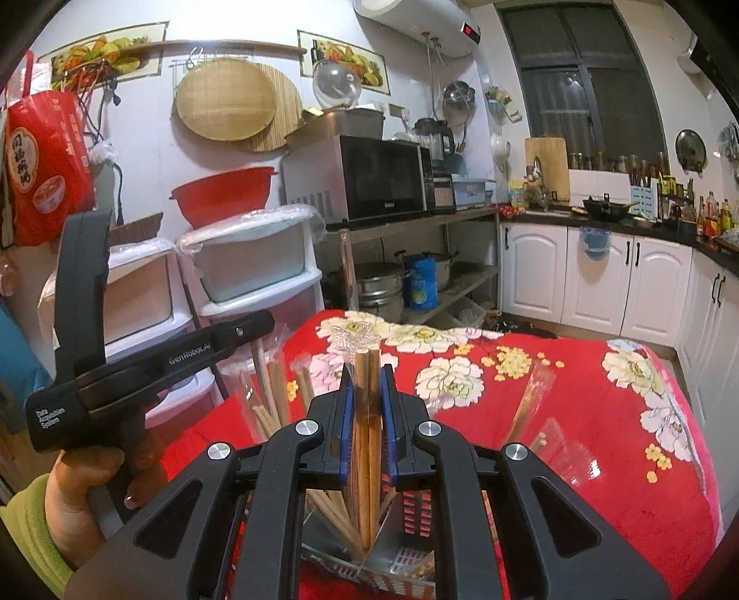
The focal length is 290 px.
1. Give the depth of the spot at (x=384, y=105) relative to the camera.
about 124.7 centimetres
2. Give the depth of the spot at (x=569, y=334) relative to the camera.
about 140.5 centimetres
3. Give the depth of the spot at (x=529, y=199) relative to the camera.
about 165.1 centimetres
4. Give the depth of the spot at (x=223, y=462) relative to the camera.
about 6.1 centimetres
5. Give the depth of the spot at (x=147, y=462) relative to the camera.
about 9.7 centimetres
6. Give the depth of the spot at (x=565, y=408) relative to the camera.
about 30.1 centimetres
